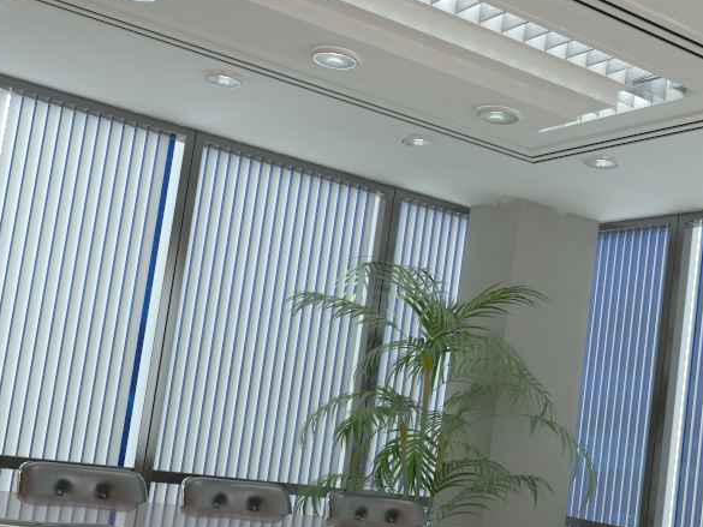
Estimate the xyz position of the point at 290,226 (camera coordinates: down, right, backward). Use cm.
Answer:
(-26, -44, -759)

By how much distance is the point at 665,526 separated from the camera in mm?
7202

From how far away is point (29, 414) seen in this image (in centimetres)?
654

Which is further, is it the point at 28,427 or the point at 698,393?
the point at 698,393

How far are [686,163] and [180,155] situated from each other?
3.23 m

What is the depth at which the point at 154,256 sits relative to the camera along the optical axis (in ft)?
23.2

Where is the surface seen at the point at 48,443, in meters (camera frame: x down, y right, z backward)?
(1.12, -1.88, -6.59)

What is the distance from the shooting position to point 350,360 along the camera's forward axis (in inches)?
306

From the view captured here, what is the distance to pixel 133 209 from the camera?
703 cm

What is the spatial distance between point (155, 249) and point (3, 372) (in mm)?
1268

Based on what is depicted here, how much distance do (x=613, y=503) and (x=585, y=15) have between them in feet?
14.5

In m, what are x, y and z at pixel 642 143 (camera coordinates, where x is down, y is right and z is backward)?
(-0.68, 1.64, -6.00)

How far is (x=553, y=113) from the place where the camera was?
5.16 metres

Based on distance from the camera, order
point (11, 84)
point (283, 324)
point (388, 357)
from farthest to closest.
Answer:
1. point (388, 357)
2. point (283, 324)
3. point (11, 84)

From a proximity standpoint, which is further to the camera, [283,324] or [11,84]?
[283,324]

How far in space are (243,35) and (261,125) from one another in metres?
2.09

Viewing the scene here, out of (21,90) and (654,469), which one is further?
(654,469)

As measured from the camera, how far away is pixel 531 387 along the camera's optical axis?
7.22m

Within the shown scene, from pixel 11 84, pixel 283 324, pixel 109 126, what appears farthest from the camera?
pixel 283 324

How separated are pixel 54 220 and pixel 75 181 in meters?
0.29

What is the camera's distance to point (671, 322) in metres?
7.38

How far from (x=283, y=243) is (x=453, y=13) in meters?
3.25

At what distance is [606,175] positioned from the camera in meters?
6.83
